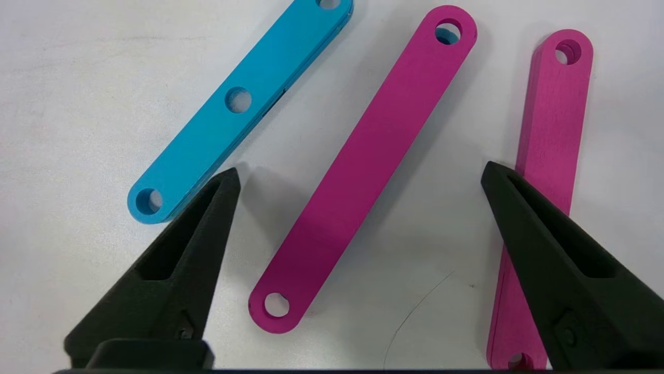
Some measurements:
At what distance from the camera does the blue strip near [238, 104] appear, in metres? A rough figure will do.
The camera is 0.13 m from the blue strip near [238, 104].

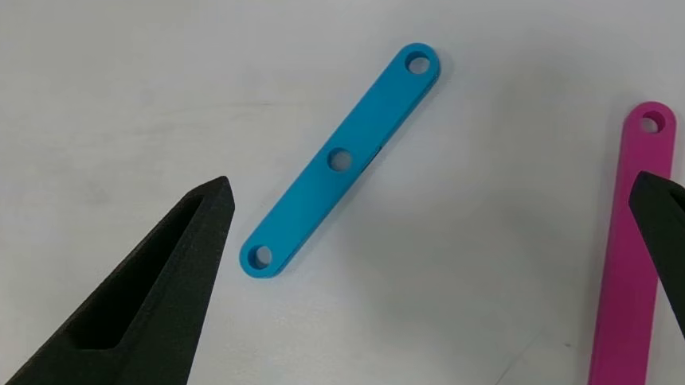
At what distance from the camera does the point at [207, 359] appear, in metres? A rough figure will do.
The camera is 0.22 m from the point at [207, 359].

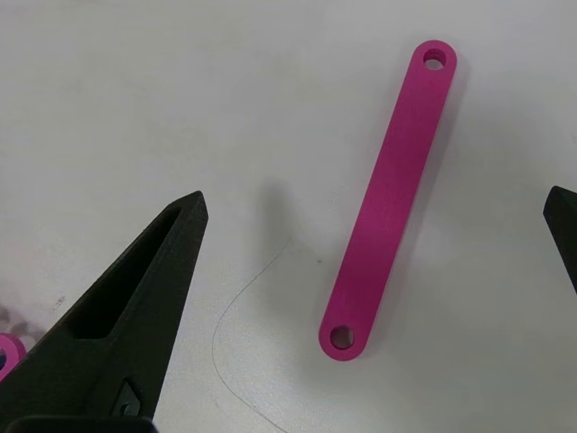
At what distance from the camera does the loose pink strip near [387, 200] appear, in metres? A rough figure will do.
The camera is 0.16 m from the loose pink strip near [387, 200].

